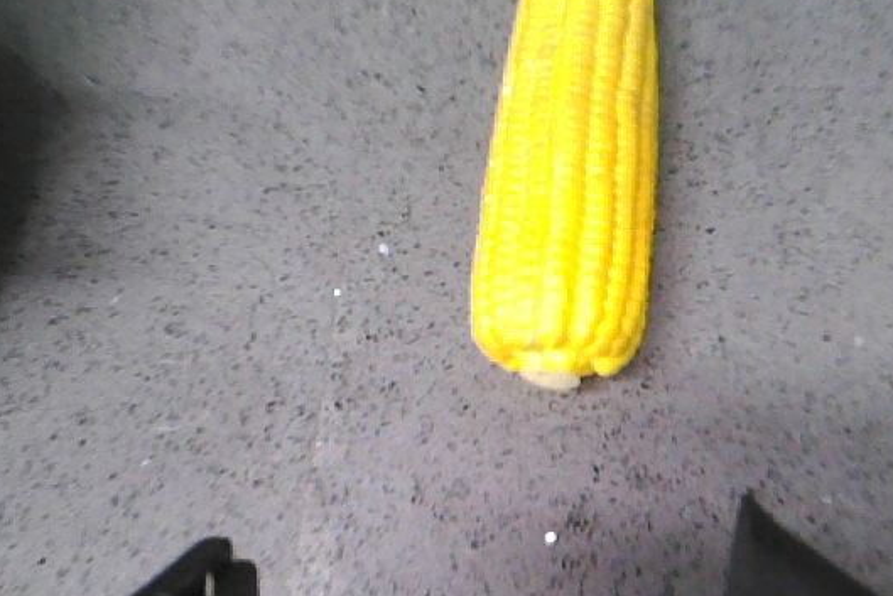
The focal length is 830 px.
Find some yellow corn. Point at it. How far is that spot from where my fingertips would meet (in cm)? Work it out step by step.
Where the fingertips would meet: pixel (492, 591), depth ≈ 11.7 cm
Yellow corn: pixel (564, 247), depth ≈ 22.4 cm
Ahead = object depth − fingertip depth = 22.4 − 11.7 = 10.7 cm
Right of the fingertips ≈ 2.2 cm
Down from the fingertips ≈ -6.3 cm
Total distance = √(ahead² + right² + down²) = √(10.7² + 2.2² + (-6.3)²) = 12.6 cm
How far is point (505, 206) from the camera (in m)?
0.235
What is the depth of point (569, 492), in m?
0.250
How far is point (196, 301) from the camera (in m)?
0.284
